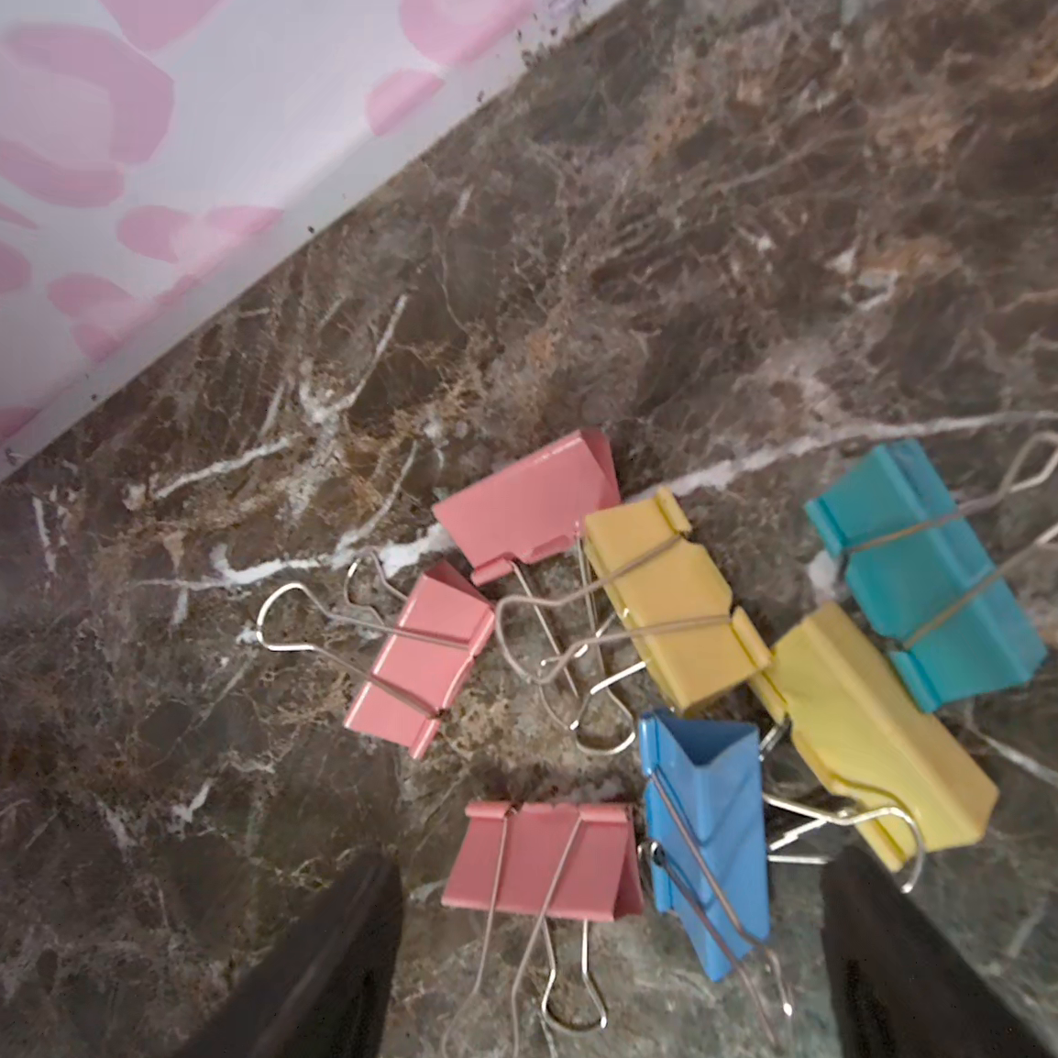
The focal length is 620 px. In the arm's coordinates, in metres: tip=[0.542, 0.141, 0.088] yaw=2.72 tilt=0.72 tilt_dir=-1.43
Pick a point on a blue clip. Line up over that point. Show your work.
Blue clip: at (706, 843)
Spot straight below the gripper: (686, 813)
Error right in the image ≈ 0.003 m
Error up in the image ≈ -0.005 m
Image right, in the arm's axes = (cos(yaw), sin(yaw)) = (cos(2.72), sin(2.72)) = (-0.912, 0.409)
Image up, in the arm's axes = (-sin(yaw), cos(yaw)) = (-0.409, -0.912)
Move = error right × image right + error up × image up = 0.003 × (-0.912, 0.409) + (-0.005) × (-0.409, -0.912) = (-0.001, 0.006) m
Goal = tip + move = (0.542, 0.141) + (-0.001, 0.006) = (0.541, 0.147) m
Distance to move = √((-0.001)² + 0.006²) = 0.006 m
Lined up already (within 0.02 m)? 0.006 < 0.02, so yes
